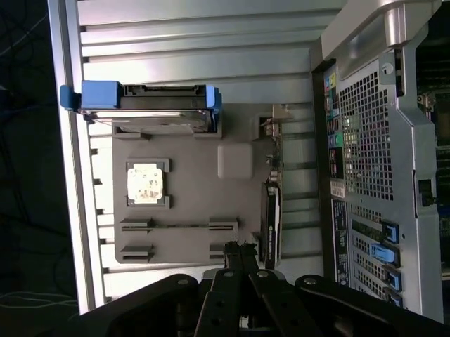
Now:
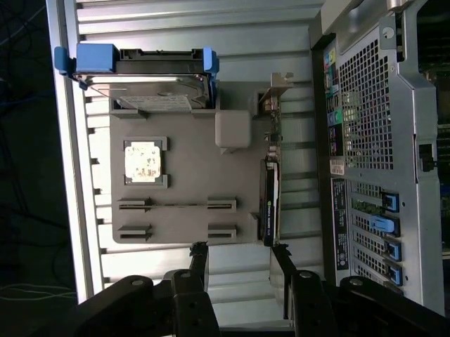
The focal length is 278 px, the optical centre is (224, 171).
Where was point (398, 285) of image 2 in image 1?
hidden
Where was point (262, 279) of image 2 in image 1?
hidden
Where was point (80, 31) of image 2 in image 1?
[83, 54]
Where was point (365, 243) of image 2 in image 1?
[365, 266]
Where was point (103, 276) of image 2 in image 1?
[105, 295]
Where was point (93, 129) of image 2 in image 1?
[96, 150]
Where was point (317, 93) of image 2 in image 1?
[318, 115]
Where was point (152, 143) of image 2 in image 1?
[154, 165]
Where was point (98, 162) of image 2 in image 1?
[100, 182]
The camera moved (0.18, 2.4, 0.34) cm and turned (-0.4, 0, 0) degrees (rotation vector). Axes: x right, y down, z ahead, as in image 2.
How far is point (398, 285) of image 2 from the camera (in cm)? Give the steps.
Match in image 1: hidden, so can't triangulate
Depth by eye ≈ 22.4 cm
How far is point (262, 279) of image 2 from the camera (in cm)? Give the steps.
Match in image 1: hidden, so can't triangulate
Depth by eye ≈ 37.1 cm
